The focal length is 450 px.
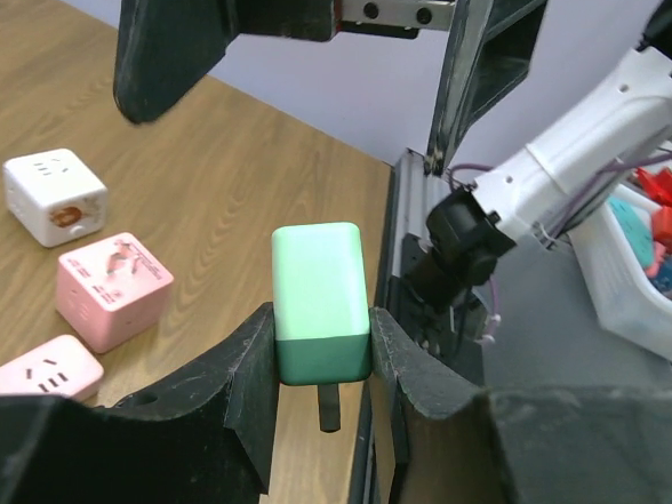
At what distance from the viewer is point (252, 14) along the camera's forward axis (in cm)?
17.5

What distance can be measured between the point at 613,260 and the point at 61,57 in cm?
84.0

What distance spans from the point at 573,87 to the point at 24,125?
2.394 feet

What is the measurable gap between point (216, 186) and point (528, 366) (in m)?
0.449

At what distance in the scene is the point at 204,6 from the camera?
148 millimetres

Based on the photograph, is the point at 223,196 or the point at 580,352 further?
the point at 580,352

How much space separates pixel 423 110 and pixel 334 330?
0.683m

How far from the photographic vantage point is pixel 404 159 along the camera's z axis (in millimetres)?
777

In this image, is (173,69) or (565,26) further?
(565,26)

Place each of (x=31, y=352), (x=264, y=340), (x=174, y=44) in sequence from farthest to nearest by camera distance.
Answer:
(x=31, y=352)
(x=174, y=44)
(x=264, y=340)

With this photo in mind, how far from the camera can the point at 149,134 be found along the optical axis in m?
0.549

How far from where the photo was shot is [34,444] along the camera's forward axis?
0.032m

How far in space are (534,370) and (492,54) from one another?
1.647ft

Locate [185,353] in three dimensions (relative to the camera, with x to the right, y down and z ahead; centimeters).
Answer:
(-12.8, 8.7, 38.1)

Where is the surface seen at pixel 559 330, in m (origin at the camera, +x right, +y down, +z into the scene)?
(0.328, 0.116, 0.645)

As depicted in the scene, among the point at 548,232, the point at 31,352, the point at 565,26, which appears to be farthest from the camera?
the point at 548,232

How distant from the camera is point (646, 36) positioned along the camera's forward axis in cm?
37.7

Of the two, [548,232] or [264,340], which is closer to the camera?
[264,340]

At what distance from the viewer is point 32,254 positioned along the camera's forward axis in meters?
0.382

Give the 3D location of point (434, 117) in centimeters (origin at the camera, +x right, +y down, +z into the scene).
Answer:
(2.4, -3.3, 11.0)

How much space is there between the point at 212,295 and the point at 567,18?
606 mm

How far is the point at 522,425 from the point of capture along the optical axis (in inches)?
1.24

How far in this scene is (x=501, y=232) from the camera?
44.0cm
